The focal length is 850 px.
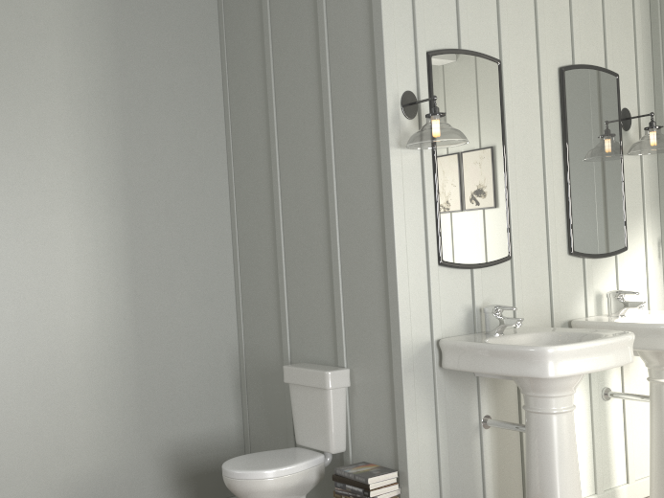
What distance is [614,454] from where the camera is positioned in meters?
4.02

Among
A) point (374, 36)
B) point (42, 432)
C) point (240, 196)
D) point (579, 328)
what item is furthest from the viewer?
point (240, 196)

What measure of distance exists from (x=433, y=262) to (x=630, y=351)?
2.58ft

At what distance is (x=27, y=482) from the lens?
348 centimetres

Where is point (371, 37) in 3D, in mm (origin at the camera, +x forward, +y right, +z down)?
(3290, 149, -809)

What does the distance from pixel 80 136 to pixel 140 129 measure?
297 millimetres

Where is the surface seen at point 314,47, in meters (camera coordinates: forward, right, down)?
(3.57, -0.07, -0.84)

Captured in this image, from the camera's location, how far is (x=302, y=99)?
3655 mm

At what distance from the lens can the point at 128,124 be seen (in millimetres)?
3832

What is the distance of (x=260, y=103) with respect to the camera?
391 cm

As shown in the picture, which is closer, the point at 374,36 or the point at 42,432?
the point at 374,36

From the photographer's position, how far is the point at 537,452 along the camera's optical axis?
3.18 meters

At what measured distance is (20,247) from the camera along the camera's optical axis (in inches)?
138

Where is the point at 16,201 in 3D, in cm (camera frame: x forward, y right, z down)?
(350, -133, -20)

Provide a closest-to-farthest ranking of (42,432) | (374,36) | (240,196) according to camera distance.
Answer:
(374,36) < (42,432) < (240,196)

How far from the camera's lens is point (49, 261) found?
357cm

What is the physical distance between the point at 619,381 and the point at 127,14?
9.34 feet

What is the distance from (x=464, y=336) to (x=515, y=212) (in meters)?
0.61

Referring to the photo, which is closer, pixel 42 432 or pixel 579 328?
pixel 42 432

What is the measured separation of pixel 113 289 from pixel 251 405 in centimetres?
89

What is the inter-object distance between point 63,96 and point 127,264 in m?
0.79

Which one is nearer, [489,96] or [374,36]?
[374,36]

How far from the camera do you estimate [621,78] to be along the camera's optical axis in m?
4.15
